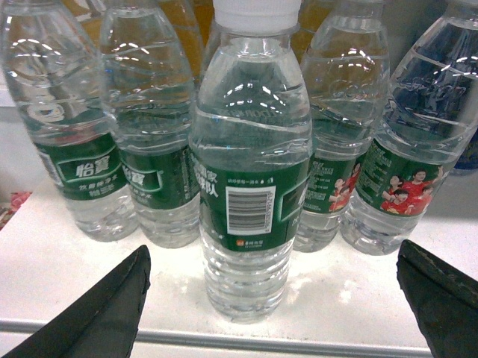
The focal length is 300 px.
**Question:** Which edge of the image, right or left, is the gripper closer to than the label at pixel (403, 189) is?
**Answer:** left

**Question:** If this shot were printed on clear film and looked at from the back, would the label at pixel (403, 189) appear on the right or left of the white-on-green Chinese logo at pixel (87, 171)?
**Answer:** left

